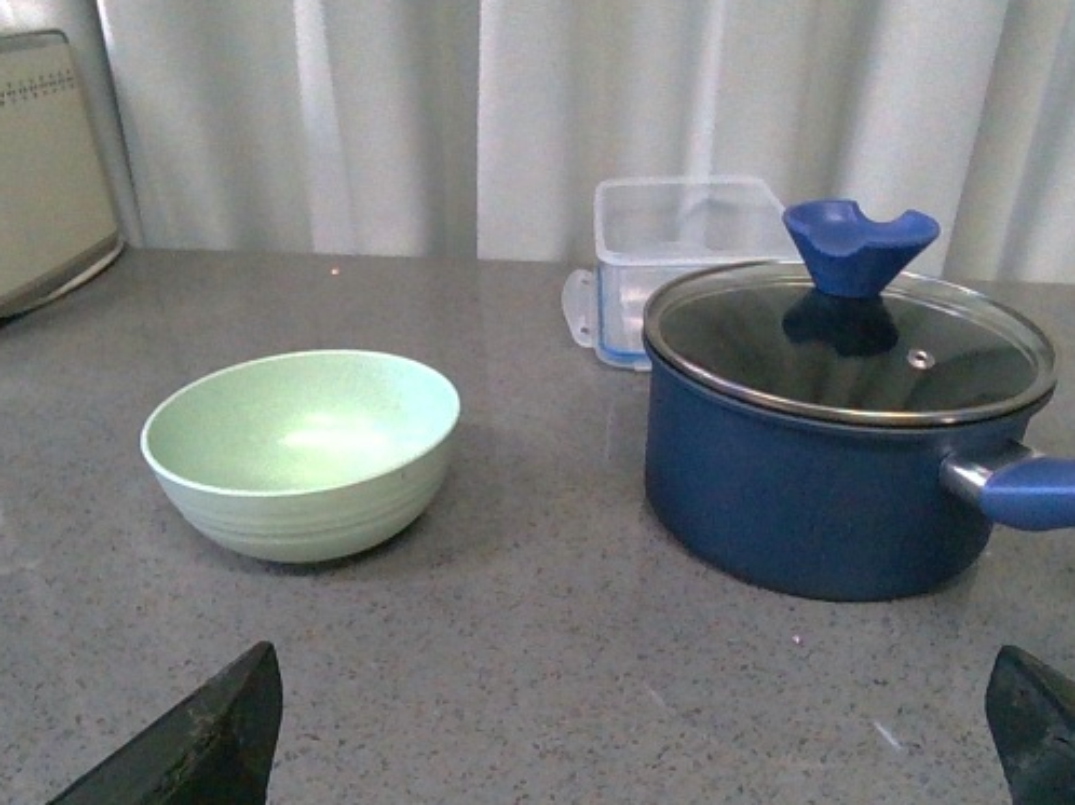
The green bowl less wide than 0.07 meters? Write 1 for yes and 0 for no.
0
